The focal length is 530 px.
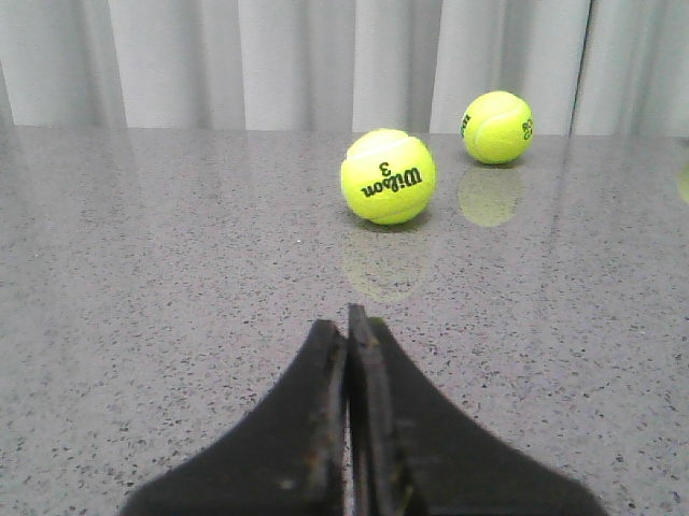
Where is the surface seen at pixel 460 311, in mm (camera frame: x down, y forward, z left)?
(40, 275, -60)

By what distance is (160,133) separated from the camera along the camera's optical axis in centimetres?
63.3

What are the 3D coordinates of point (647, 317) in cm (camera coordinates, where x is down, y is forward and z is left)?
(4.2, 26.9, -15.2)

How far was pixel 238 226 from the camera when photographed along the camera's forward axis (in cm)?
38.0

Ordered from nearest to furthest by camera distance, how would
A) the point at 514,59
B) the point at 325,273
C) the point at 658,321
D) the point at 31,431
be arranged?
the point at 31,431, the point at 658,321, the point at 325,273, the point at 514,59

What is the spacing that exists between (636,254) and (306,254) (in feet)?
0.680

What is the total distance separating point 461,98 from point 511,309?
0.389 m

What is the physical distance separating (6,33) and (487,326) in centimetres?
64.3

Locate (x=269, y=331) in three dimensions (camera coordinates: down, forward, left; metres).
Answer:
(0.048, 0.261, 0.037)

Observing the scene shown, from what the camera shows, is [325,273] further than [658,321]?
Yes

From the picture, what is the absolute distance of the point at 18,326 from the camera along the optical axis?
269mm

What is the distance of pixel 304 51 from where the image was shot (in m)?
0.604

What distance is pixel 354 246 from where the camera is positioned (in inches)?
13.62

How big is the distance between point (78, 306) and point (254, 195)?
181 millimetres

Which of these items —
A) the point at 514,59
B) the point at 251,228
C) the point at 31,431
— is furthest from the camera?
the point at 514,59

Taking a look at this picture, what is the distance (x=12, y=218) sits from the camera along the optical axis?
399mm

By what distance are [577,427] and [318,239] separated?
201 mm

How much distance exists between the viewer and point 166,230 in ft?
1.226

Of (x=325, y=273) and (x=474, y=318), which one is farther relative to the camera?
(x=325, y=273)

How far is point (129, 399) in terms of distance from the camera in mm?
219

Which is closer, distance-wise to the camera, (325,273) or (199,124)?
(325,273)

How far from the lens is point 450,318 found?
26.9 centimetres

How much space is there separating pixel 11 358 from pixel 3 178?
306mm
